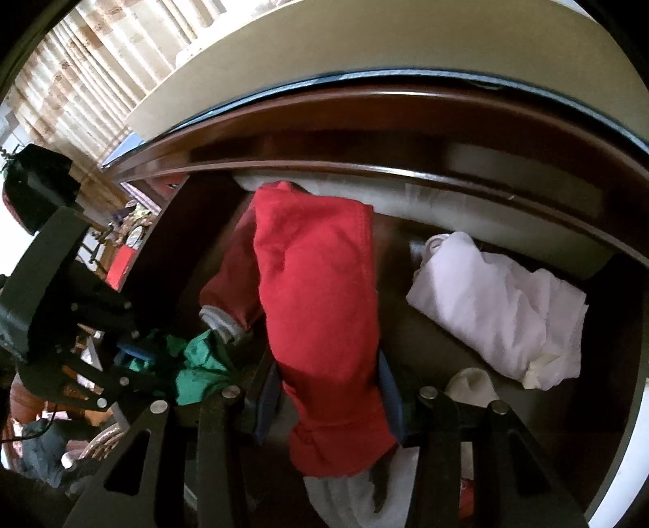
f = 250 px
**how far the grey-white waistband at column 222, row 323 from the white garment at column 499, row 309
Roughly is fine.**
0.20 m.

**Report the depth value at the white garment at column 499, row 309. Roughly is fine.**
0.13 m.

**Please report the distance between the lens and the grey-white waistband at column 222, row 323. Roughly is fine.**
0.19 m.

